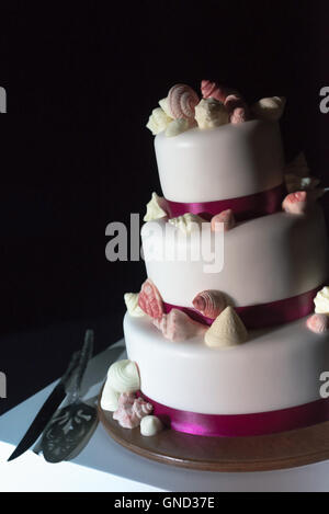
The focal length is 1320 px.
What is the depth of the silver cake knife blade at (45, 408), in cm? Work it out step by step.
Edges: (80, 351), (11, 461)
Physical span ≈ 16.2 cm
Apparent span = sqrt((80 - 11)^2 + (461 - 351)^2) = 130 px
Distance = focal length * physical span / apparent span = 1320 * 16.2 / 130 = 164.5 cm
